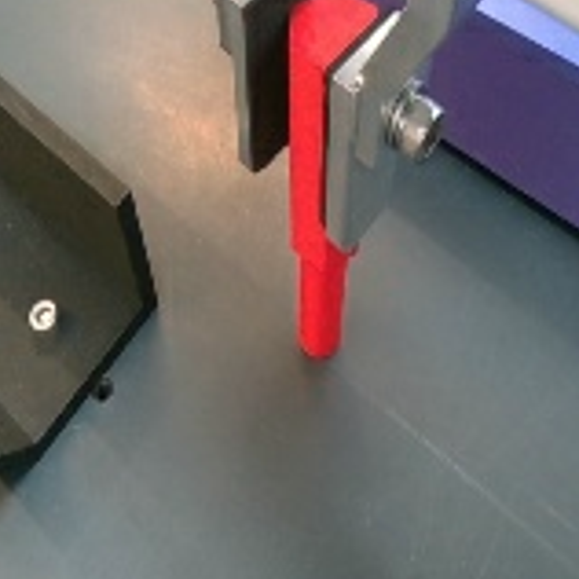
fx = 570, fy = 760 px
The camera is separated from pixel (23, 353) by 197 mm.
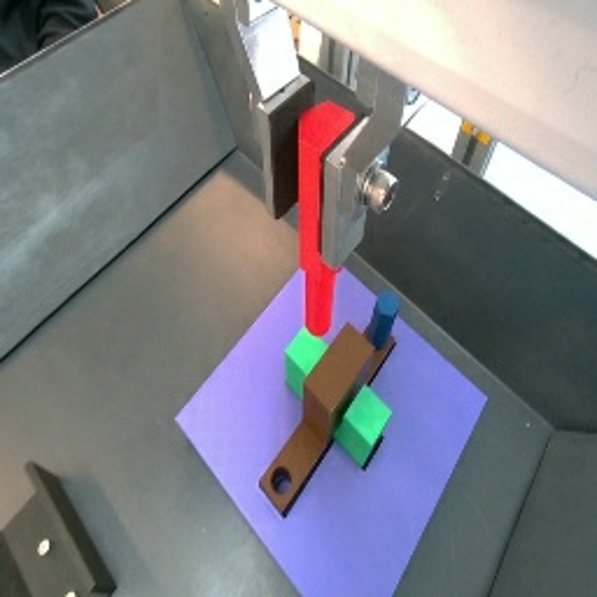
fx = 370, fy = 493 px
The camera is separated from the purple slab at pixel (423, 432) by 360 mm.
